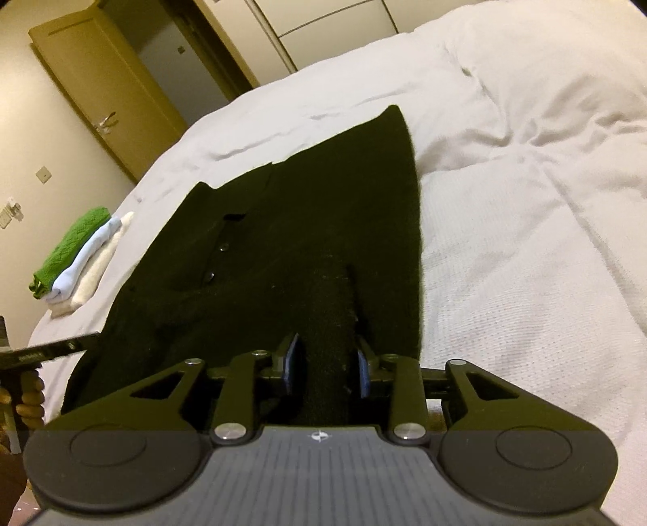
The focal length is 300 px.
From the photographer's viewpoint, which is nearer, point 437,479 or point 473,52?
point 437,479

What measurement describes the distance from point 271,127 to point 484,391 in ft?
2.248

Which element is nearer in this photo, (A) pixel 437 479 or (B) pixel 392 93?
(A) pixel 437 479

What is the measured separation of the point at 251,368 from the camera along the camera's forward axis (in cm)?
8.9

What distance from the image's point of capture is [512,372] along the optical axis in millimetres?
127

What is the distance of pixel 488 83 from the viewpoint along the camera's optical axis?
0.332 m

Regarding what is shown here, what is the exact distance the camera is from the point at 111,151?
1631 mm

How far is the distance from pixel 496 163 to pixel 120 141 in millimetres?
2228

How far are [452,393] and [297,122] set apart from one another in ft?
2.047

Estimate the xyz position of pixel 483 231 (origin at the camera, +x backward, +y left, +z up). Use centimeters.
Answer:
(-20.1, -11.9, 3.4)

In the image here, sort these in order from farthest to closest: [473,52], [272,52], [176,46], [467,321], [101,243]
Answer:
[176,46] > [272,52] > [101,243] > [473,52] > [467,321]

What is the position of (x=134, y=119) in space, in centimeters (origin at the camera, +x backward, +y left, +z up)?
(-168.3, 139.4, 115.2)

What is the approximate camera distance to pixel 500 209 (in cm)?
20.9

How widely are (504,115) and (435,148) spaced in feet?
0.383

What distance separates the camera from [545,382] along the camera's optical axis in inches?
4.51

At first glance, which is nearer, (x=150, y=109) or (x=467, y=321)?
(x=467, y=321)

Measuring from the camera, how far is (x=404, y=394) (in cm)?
7.4

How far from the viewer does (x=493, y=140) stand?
0.283 metres

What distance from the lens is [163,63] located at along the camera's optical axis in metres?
2.471

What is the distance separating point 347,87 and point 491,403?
2.350ft

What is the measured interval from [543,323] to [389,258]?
112mm

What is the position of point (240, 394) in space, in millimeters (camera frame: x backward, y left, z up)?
(-73, 22, -31)

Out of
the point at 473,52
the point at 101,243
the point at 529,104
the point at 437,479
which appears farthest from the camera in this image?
the point at 101,243
